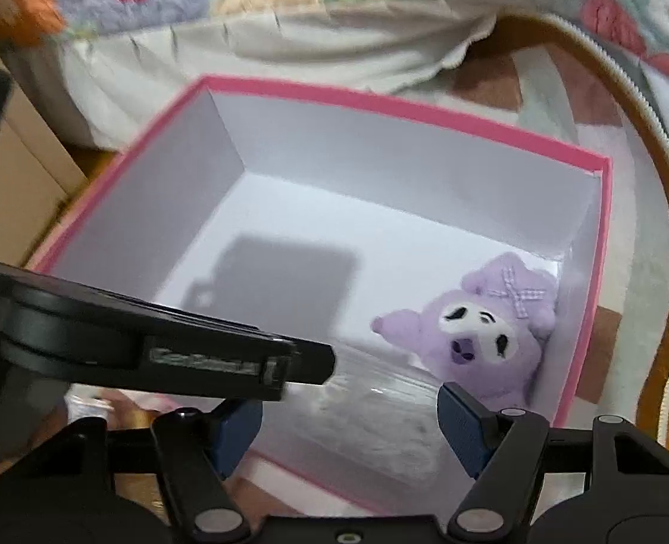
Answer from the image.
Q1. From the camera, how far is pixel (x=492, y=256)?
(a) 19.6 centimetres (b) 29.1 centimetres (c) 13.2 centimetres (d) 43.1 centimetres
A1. b

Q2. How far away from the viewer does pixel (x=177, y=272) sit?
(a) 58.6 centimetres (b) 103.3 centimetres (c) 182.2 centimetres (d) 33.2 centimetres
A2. d

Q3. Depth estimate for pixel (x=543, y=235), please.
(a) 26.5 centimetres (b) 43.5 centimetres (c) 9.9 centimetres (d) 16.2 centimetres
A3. a

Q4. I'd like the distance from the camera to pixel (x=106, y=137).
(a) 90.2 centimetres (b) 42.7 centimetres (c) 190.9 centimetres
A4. b

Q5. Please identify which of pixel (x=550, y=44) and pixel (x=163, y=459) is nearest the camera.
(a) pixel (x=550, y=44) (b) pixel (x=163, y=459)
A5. b

